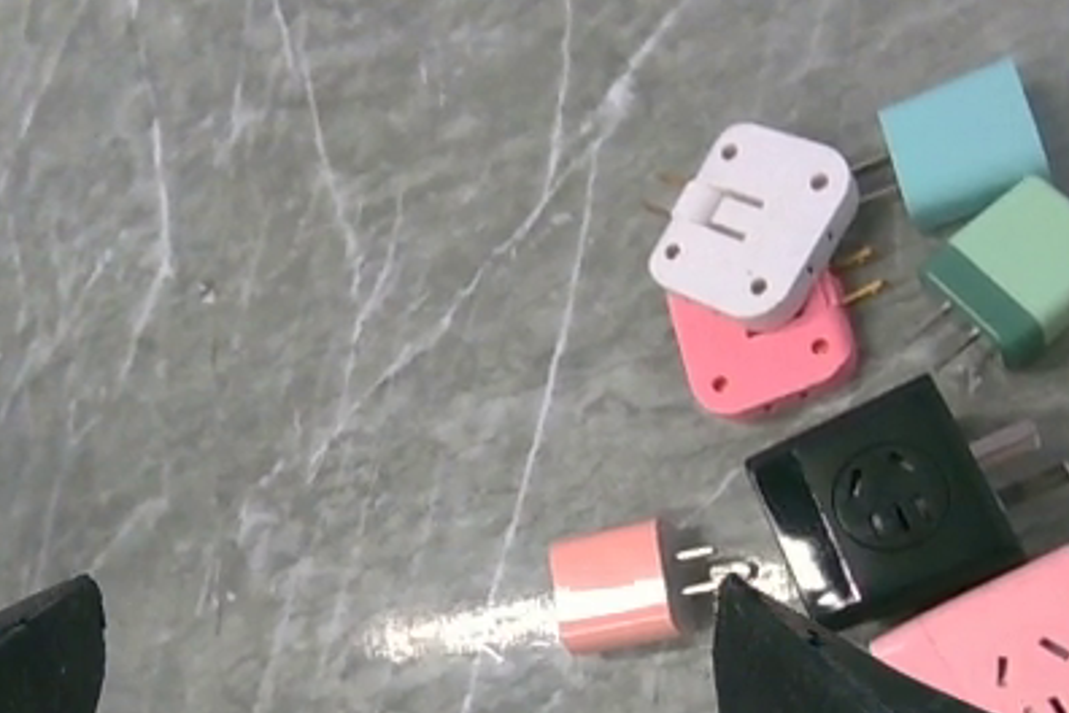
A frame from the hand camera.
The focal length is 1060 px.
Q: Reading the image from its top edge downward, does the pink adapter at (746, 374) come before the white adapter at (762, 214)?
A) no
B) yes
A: A
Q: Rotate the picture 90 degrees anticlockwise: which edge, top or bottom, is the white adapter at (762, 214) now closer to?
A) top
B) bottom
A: A
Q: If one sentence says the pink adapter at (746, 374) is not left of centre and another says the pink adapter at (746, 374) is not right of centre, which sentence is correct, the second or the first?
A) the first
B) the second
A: A
